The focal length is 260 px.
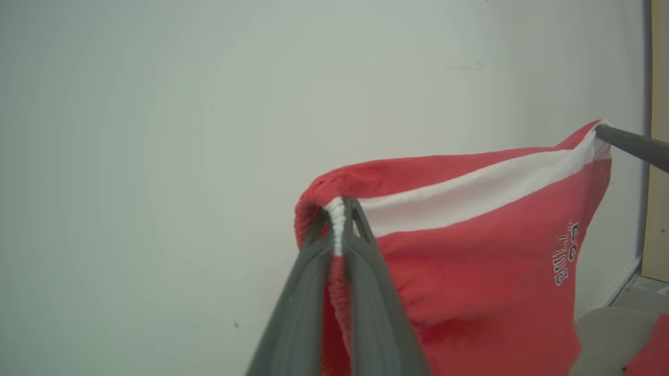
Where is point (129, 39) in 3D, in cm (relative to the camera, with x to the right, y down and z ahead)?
(-21.5, -16.8, 25.3)

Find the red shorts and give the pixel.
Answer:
(470,250)

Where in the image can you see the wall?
(157,131)

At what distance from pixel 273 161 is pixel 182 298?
0.577ft

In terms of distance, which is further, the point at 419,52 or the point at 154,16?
the point at 419,52

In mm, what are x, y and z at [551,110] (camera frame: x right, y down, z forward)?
(527, -213, 589)

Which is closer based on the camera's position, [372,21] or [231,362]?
[231,362]

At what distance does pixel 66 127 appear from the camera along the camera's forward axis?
0.704 feet

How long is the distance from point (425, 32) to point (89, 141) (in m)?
0.461

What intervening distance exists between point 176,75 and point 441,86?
0.395 m

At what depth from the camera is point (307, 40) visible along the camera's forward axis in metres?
0.346

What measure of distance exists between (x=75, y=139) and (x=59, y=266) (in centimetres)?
11.6

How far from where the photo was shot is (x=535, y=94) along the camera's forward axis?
56.8 cm

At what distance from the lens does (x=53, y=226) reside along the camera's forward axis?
21.1 cm

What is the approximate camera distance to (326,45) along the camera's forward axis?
35.6cm

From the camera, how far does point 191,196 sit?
259 millimetres

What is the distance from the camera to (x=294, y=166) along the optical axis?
1.007ft

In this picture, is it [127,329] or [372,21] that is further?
[372,21]

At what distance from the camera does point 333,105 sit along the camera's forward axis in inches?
13.26
